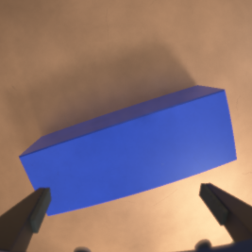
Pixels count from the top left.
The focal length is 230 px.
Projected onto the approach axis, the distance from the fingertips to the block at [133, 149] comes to 46 mm.
